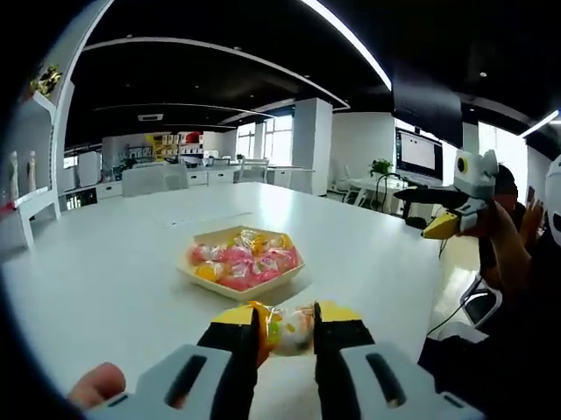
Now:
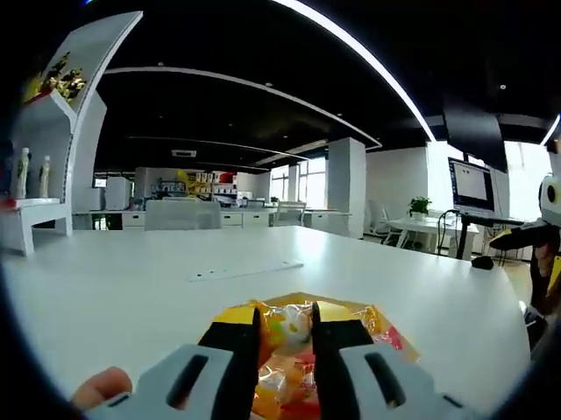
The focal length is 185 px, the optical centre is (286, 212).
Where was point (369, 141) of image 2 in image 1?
[337, 102]
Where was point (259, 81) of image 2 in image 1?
[227, 45]
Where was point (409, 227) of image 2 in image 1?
[368, 187]
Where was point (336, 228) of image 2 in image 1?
[298, 185]
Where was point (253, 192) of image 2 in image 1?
[220, 151]
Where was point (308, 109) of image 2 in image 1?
[277, 71]
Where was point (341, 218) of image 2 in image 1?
[304, 174]
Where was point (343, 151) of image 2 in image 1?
[309, 111]
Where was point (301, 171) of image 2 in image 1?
[268, 129]
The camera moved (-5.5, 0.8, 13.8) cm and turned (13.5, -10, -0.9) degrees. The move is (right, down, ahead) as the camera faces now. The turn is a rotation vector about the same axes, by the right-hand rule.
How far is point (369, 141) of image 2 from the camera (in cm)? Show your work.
In image 1: (337, 102)
Lens distortion: too large to triangulate
Depth by eye ≈ 419.8 cm
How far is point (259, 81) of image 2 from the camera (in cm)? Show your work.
In image 1: (227, 45)
Lens distortion: too large to triangulate
Depth by eye ≈ 228.2 cm
